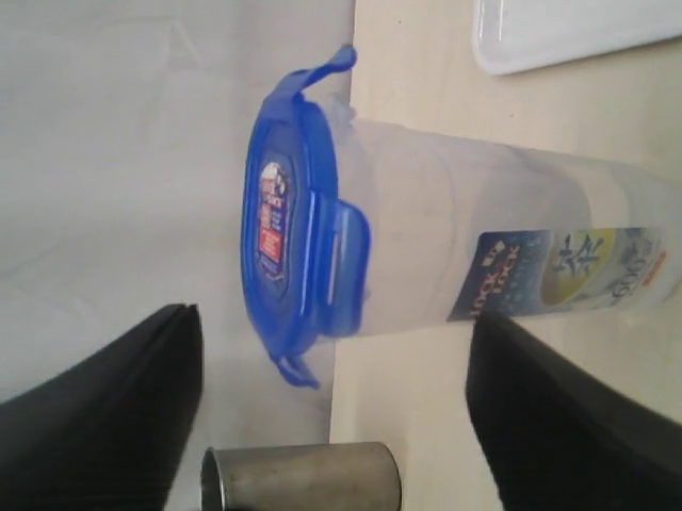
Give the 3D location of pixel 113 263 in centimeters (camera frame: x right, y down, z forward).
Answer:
(-19.7, 2.8, 46.1)

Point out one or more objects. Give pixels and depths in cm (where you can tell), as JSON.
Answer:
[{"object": "clear container", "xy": [426, 228]}, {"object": "blue lid", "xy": [282, 224], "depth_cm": 15.2}]

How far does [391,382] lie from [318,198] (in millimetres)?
340

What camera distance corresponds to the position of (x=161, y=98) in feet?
1.535

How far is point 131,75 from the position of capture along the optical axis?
0.458 m

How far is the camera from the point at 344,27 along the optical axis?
524 millimetres

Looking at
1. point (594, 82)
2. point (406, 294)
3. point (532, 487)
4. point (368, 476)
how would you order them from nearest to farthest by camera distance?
point (532, 487), point (406, 294), point (594, 82), point (368, 476)

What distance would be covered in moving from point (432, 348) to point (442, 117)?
0.551ft

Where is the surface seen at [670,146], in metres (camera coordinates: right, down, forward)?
(0.141, -0.036, 0.225)

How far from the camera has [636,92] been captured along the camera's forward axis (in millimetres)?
240

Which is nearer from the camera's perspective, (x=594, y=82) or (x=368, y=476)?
(x=594, y=82)

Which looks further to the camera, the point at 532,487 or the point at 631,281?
the point at 631,281

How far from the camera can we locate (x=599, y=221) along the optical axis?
7.32 inches

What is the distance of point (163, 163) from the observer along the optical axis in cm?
47.1

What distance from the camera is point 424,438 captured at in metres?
0.390

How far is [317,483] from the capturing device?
15.20 inches

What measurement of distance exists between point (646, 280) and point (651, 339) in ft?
0.124

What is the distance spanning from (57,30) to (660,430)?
499 millimetres
